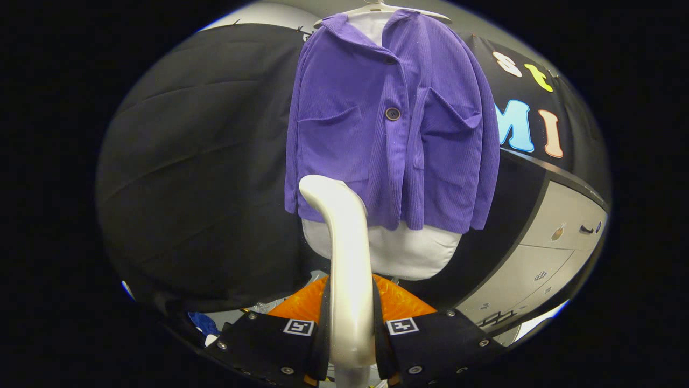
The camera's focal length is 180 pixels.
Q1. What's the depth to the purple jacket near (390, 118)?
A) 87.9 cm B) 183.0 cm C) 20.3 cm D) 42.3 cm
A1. C

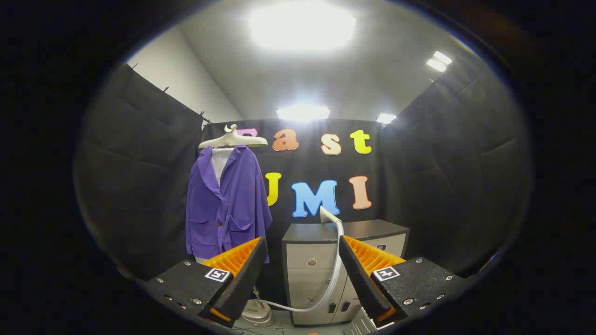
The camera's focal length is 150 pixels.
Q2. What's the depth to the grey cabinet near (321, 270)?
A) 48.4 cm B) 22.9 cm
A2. A

